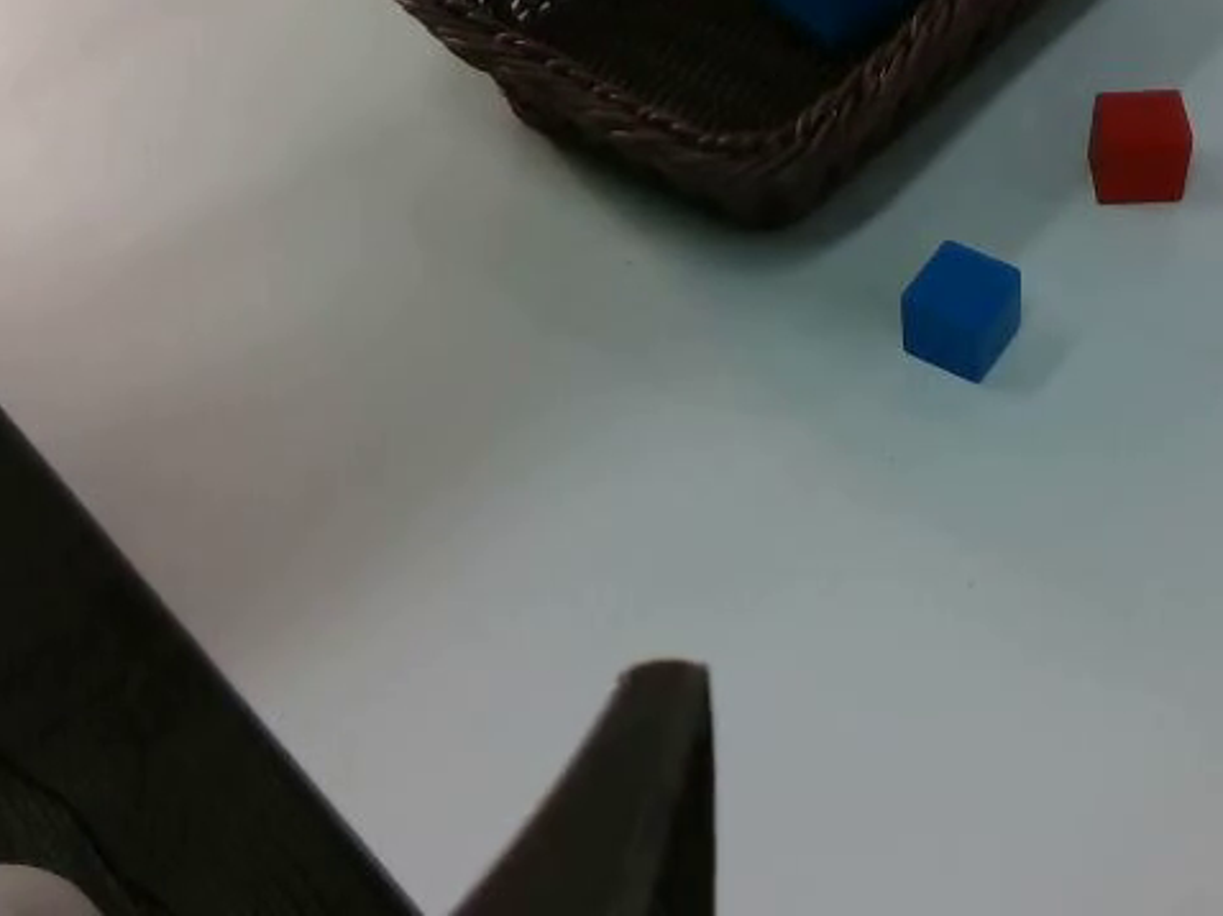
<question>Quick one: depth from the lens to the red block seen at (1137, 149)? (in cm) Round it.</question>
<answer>54 cm</answer>
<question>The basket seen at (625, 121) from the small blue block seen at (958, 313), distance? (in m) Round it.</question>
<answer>0.12 m</answer>
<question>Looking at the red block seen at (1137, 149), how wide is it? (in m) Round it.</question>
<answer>0.04 m</answer>
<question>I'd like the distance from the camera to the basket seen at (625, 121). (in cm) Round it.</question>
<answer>50 cm</answer>
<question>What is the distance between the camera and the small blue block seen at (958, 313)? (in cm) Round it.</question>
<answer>49 cm</answer>
